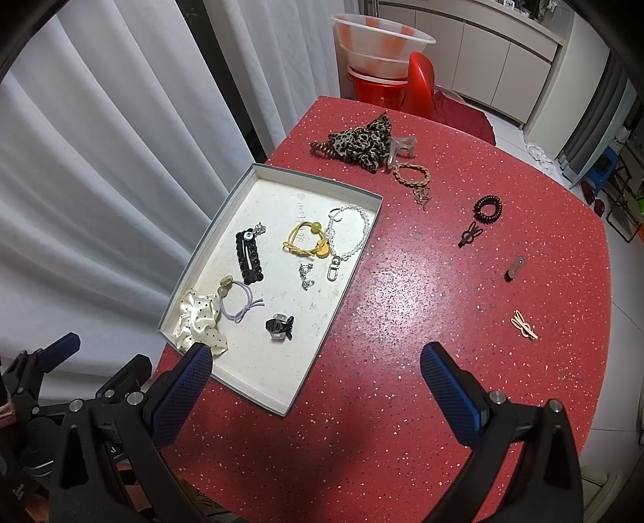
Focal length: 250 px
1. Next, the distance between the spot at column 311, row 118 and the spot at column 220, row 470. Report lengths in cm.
62.4 cm.
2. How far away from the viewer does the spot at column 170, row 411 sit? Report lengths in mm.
70 mm.
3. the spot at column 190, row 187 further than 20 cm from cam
Yes.
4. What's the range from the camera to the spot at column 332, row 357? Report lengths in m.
0.283 m.
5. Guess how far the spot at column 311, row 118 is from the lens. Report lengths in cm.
42.7 cm.
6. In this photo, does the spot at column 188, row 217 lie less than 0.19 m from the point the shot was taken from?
No.
